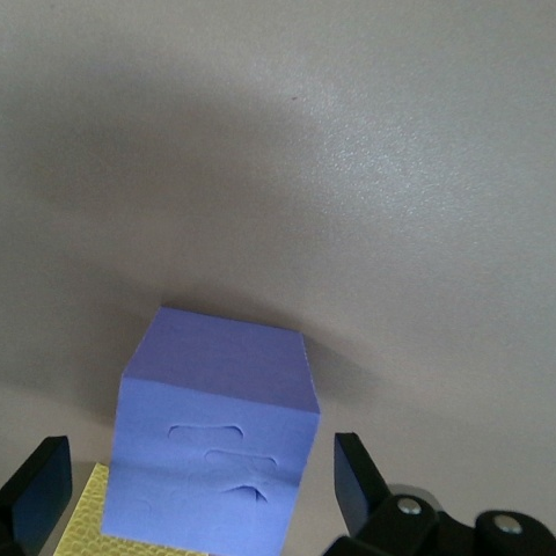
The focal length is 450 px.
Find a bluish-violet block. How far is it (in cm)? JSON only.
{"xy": [218, 414], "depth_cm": 13.1}
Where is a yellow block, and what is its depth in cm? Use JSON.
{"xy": [81, 539], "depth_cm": 17.1}
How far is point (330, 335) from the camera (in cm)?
18.4
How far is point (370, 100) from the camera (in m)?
0.16
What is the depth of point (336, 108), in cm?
15.8
